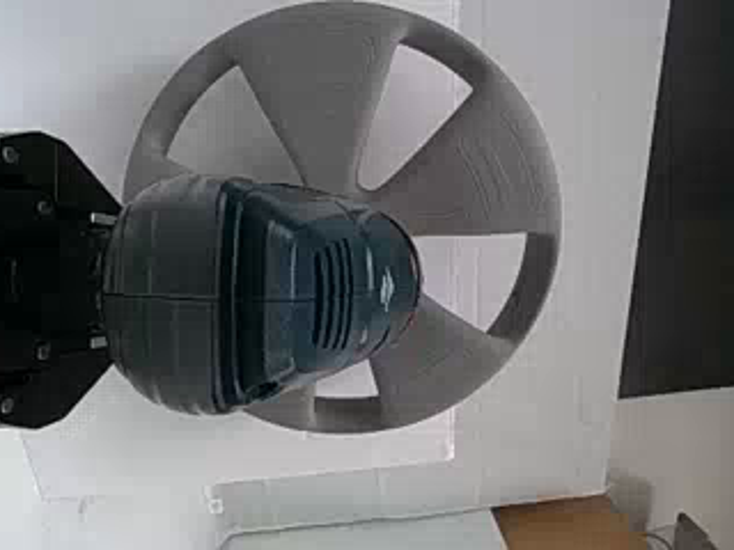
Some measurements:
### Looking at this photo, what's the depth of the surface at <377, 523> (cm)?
It's 121.6 cm away.

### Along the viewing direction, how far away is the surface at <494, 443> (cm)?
The depth is 118.8 cm.

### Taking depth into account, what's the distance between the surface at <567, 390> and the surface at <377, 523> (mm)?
Just about 557 mm.

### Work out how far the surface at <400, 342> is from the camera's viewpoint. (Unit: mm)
About 339 mm from the camera.

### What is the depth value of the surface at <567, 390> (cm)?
About 118.0 cm from the camera.

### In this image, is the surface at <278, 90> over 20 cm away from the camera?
yes

